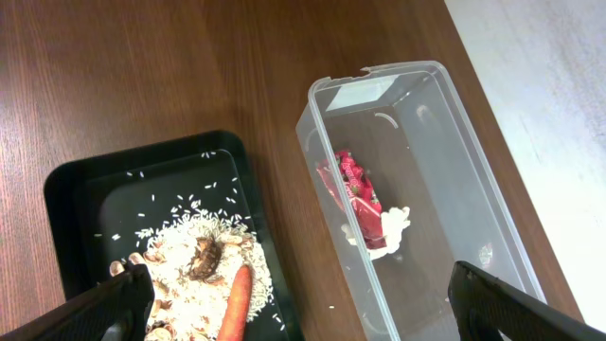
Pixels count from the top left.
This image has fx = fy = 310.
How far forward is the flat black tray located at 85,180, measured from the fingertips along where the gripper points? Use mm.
211 mm.
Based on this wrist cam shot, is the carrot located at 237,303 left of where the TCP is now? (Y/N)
Y.
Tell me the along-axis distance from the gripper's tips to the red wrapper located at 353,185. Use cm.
27.7 cm.
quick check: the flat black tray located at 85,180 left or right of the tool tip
Left.
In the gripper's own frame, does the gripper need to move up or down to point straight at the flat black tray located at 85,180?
Down.
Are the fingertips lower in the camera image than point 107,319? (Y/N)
N.
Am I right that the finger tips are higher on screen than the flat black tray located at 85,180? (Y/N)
N.
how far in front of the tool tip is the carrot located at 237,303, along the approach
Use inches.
6.0 in.
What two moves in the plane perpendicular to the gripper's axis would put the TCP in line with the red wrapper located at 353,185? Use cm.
6.4 cm right; 11.8 cm down.
